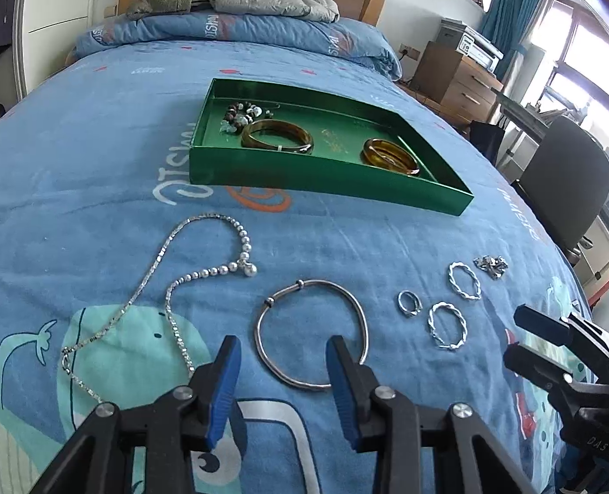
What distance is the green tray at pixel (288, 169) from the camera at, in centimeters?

20.6 centimeters

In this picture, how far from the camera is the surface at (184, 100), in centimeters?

31.1 centimeters

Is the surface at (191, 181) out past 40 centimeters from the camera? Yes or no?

No

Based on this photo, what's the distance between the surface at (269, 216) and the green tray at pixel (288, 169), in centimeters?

4.2 centimeters

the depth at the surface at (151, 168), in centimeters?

19.9 centimeters

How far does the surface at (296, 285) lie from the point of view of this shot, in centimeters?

16.4 centimeters

